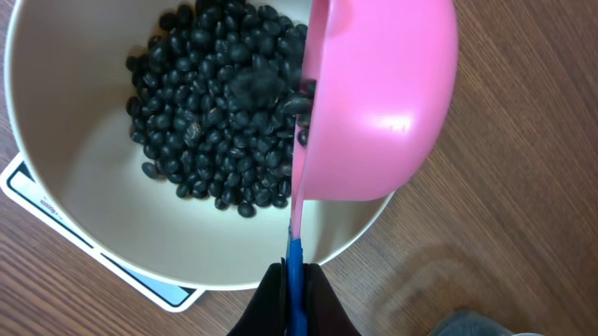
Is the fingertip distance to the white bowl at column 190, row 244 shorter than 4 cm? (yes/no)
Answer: no
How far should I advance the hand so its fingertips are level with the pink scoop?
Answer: 1.5 cm forward.
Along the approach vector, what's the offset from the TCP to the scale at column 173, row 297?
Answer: 8.9 cm.
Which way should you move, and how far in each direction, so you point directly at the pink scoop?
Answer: Roughly 2.3 cm to the right and 6.7 cm up.
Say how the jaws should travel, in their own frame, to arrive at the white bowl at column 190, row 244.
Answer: The fingertips will meet the white bowl at column 190, row 244 after a gripper-frame move of 5.5 cm to the left, 2.9 cm down and 5.3 cm forward.
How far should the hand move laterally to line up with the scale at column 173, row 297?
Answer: Estimate: 9.1 cm to the left.
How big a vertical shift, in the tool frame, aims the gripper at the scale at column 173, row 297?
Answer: Roughly 10.8 cm down.
